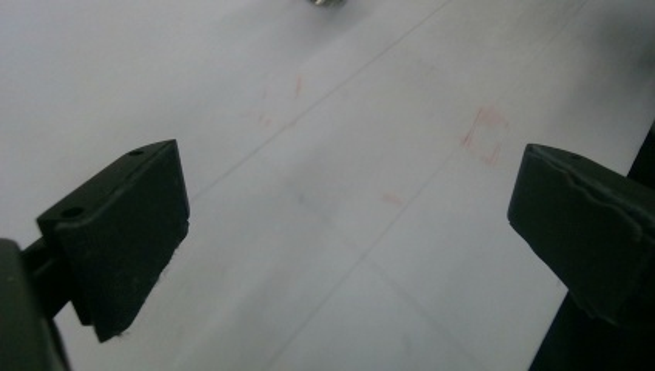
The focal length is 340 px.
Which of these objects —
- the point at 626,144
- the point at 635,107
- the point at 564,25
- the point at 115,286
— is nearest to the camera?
the point at 115,286

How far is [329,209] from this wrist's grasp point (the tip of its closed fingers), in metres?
0.096

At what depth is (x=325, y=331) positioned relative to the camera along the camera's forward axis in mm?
173

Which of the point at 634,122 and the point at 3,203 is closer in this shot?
the point at 3,203

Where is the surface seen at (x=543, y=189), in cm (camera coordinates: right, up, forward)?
(4.7, -0.1, 7.3)

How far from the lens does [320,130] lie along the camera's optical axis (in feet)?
0.735

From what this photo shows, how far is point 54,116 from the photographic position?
197 millimetres

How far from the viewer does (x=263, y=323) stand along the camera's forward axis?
0.558 feet

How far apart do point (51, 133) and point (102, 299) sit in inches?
7.27

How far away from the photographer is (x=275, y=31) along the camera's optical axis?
25.4cm

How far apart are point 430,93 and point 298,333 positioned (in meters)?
0.191

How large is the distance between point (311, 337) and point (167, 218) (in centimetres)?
12.1

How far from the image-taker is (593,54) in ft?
1.014

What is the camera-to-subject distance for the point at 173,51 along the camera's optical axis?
0.231 metres

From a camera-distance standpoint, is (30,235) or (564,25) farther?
(564,25)

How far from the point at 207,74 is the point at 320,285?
0.158 meters

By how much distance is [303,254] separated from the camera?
0.617 ft

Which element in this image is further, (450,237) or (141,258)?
(450,237)

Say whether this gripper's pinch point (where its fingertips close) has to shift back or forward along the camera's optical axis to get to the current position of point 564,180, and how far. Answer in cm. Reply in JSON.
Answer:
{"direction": "back", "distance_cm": 3.9}

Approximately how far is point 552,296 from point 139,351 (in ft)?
0.756

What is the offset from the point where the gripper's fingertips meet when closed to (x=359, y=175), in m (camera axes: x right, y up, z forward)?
(0.015, 0.002, 0.107)

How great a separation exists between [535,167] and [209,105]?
195 millimetres

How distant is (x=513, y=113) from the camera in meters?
0.261

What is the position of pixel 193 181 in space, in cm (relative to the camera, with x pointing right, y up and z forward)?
(-7.8, 0.2, 19.5)

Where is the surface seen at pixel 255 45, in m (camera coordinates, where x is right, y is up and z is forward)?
(-0.053, 0.103, 0.245)

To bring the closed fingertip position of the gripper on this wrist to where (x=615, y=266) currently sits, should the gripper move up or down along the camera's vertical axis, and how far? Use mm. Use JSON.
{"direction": "down", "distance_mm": 19}

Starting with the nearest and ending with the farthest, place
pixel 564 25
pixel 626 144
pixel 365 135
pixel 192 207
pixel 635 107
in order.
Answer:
1. pixel 192 207
2. pixel 365 135
3. pixel 626 144
4. pixel 635 107
5. pixel 564 25
